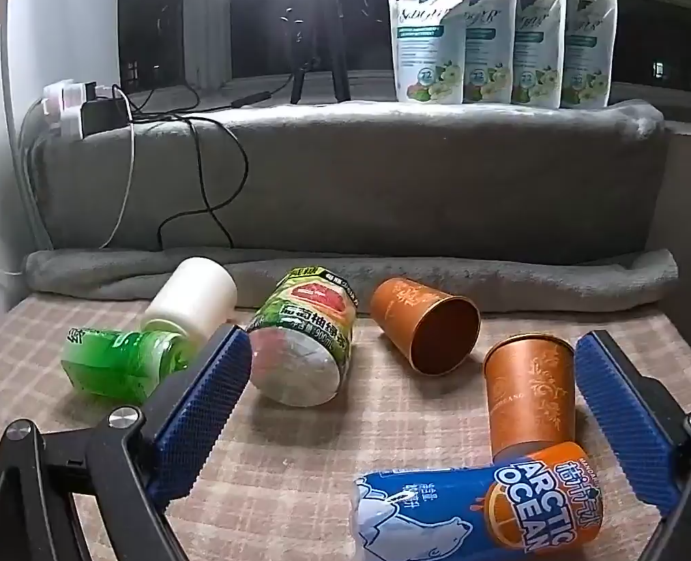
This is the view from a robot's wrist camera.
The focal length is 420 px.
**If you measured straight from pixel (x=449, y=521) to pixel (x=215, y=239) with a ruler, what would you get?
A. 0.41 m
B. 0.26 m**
A. 0.41 m

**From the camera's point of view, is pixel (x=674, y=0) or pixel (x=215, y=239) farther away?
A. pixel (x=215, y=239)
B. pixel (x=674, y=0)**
B. pixel (x=674, y=0)

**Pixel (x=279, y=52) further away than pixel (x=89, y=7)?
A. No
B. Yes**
B. Yes

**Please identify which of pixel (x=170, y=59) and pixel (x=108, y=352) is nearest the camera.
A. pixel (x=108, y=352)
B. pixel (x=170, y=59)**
A. pixel (x=108, y=352)

